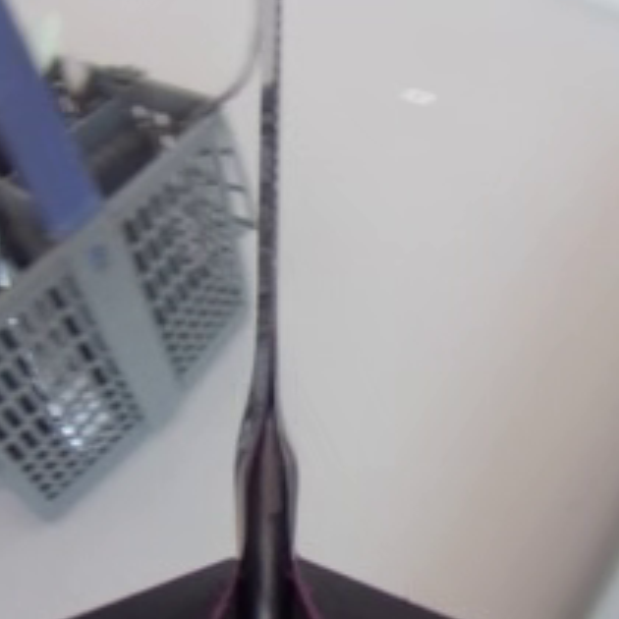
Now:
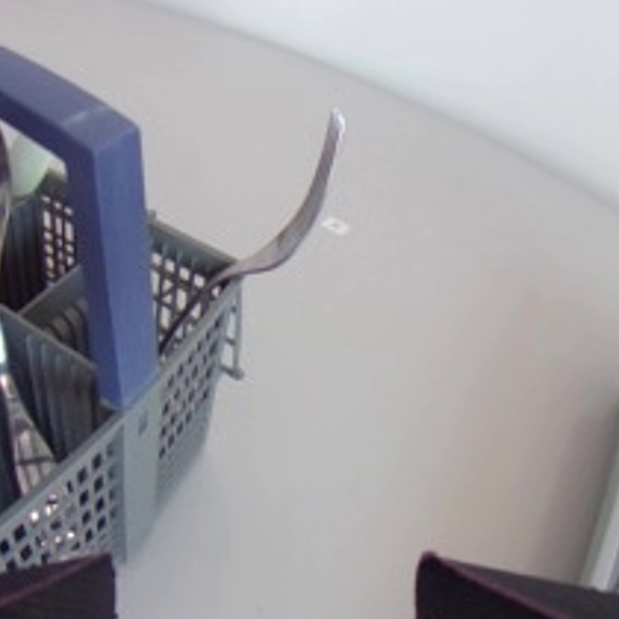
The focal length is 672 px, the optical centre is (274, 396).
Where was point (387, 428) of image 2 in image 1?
[460, 294]
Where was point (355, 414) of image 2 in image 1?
[423, 280]
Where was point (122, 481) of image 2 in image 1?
[101, 328]
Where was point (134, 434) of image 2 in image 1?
[91, 271]
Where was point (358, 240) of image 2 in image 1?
[443, 111]
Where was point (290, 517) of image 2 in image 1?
[338, 388]
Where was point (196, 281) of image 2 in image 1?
[187, 134]
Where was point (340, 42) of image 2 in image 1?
out of view
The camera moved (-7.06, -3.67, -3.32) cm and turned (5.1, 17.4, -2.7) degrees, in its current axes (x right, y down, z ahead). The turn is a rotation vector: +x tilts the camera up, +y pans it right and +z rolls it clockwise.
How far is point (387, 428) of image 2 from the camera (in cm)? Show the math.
Match in image 1: (460, 294)
Lens distortion: too large to triangulate
Depth by eye ≈ 37.0 cm
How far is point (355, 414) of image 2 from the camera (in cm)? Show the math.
Match in image 1: (423, 280)
Lens distortion: small
With the camera's turn undone = (423, 280) rotated by (-5.1, -17.4, 2.7) degrees = (220, 345)
Disparity in x = 220 - 355 = -135 px
Pixels from centre = 220 - 274 = -54 px
Depth = (focal length · move right - pixels from centre · move ahead) / disparity = (672 · (-7.06) - (-54) · (-3.32)) / (-135) = (-4744.32 - 179.28) / (-135) = -4923.6 / (-135) = 36.5 cm
